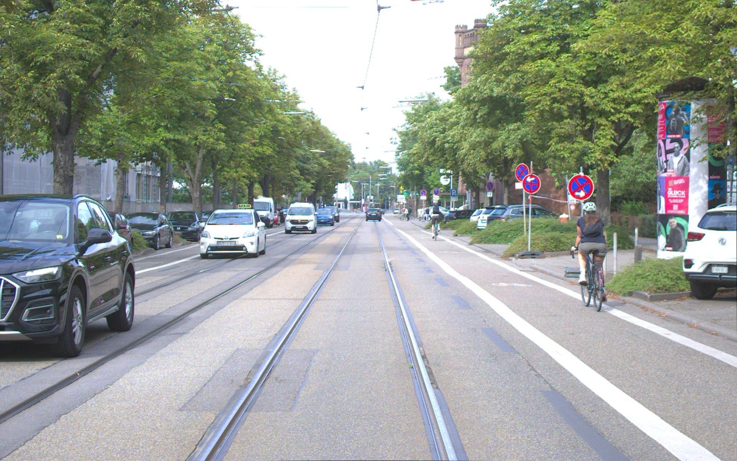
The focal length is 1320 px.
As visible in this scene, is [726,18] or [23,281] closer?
[23,281]

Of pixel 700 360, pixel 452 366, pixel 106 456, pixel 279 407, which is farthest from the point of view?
pixel 700 360

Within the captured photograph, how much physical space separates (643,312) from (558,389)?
31.4ft

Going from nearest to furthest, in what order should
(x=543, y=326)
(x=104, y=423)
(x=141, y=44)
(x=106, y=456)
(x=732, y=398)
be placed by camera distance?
(x=106, y=456), (x=104, y=423), (x=732, y=398), (x=543, y=326), (x=141, y=44)

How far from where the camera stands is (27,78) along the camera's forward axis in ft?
109

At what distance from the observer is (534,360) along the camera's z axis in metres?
13.4

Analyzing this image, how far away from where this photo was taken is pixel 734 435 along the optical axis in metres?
9.14

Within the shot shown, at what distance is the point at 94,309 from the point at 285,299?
8371mm

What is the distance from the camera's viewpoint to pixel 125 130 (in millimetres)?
46400

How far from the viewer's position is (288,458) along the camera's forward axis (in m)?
7.94

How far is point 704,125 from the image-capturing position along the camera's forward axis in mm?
28940

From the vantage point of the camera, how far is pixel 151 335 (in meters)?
15.5

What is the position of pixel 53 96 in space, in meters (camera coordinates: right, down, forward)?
(-7.81, -3.22, 32.86)

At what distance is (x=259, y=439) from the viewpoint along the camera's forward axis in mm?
8647

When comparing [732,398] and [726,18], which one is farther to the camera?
[726,18]

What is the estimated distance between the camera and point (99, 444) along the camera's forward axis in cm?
839

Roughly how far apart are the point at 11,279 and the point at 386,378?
400cm

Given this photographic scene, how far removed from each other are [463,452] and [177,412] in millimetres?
2507

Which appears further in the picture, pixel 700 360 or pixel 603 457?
pixel 700 360

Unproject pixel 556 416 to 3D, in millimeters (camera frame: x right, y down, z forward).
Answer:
(1404, 1398, 9719)

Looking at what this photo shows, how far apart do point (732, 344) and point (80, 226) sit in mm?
7834

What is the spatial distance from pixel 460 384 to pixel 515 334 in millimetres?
4961

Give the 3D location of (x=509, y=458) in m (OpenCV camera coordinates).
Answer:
(0.88, 1.41, 8.05)
